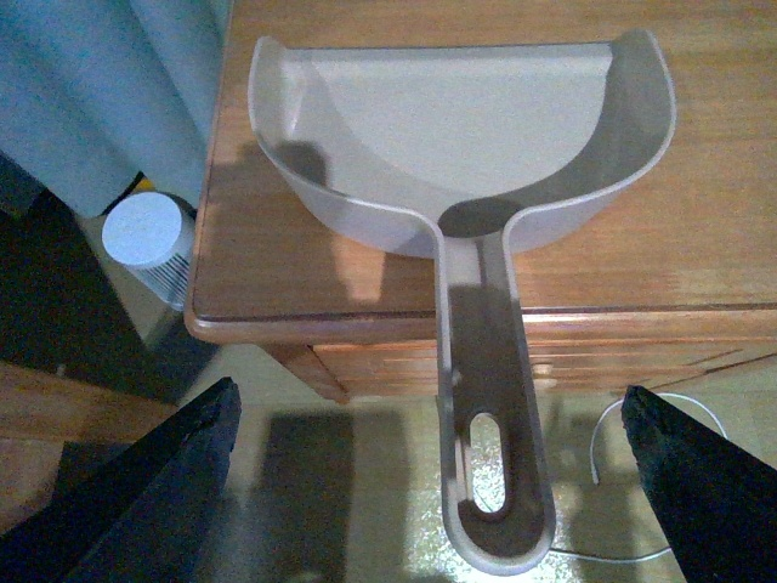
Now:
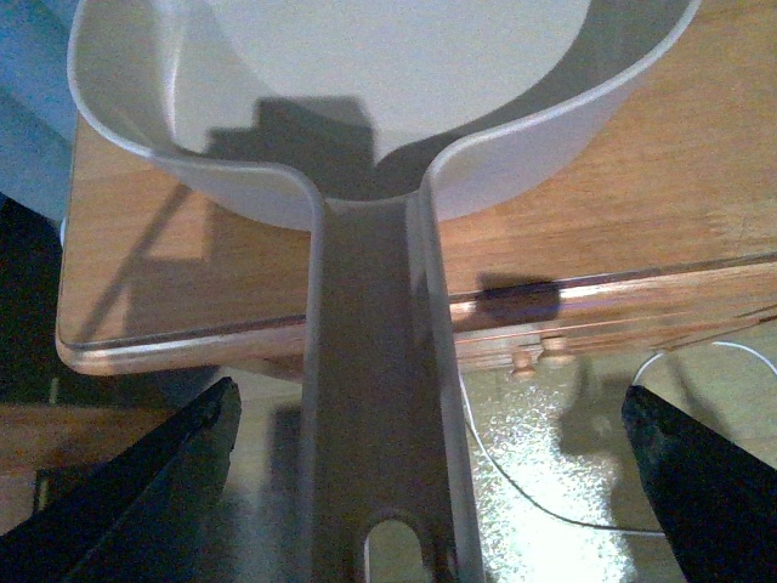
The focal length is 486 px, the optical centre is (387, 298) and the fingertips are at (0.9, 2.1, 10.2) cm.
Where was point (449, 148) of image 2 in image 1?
[519, 213]
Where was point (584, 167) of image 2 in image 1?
[587, 232]
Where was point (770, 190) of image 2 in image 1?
[708, 263]
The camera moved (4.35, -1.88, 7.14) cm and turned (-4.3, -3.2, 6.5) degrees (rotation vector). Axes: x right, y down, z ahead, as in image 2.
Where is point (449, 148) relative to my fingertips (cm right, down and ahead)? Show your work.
Match in image 1: (519, 213)
Lens distortion: small
Without the rotation = (519, 213) rotated by (4.3, 3.2, -6.5) degrees = (538, 157)
Shift in x = 538 - 449 = 89 px
Pixels from centre = 538 - 387 = 151 px
Depth = (focal length * move right - pixels from centre * move ahead) / shift = (486 * 4.35 - 151 * 7.14) / 89 = (2114.1 - 1078.14) / 89 = 1035.96 / 89 = 11.6 cm
Right of the camera = (x - centre x) * depth / focal length = (449 - 387) * 11.6 / 486 = 1.5 cm
Down from the camera = (y - centre y) * depth / focal length = (148 - 298) * 11.6 / 486 = -3.6 cm
Offset = (right, down, depth) - fingertips = (1.5, -3.6, 11.6) - (0.9, 2.1, 10.2) = (0.6, -5.7, 1.4) cm
Between the fingers? no
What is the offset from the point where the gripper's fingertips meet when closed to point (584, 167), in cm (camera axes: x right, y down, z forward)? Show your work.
Match in image 1: (587, 232)
Lens distortion: small
Without the rotation = (587, 232) rotated by (4.3, 3.2, -6.5) degrees = (611, 167)
Shift in x = 611 - 584 = 27 px
Pixels from centre = 611 - 387 = 224 px
Depth = (focal length * move right - pixels from centre * move ahead) / shift = (486 * 4.35 - 224 * 7.14) / 27 = (2114.1 - 1599.36) / 27 = 514.74 / 27 = 19.1 cm
Right of the camera = (x - centre x) * depth / focal length = (584 - 387) * 19.1 / 486 = 7.7 cm
Down from the camera = (y - centre y) * depth / focal length = (167 - 298) * 19.1 / 486 = -5.1 cm
Offset = (right, down, depth) - fingertips = (7.7, -5.1, 19.1) - (0.9, 2.1, 10.2) = (6.8, -7.2, 8.9) cm
Between the fingers? no
